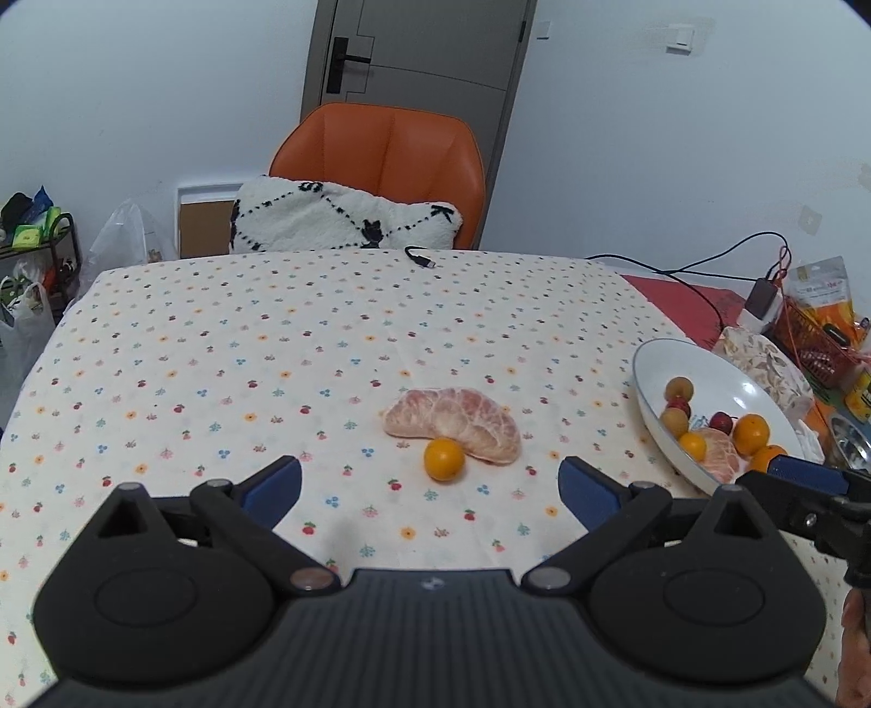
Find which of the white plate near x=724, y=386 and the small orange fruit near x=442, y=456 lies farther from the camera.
the white plate

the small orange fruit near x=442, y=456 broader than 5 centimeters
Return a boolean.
false

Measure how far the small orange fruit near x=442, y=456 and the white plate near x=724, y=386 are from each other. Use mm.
approximately 319 millimeters

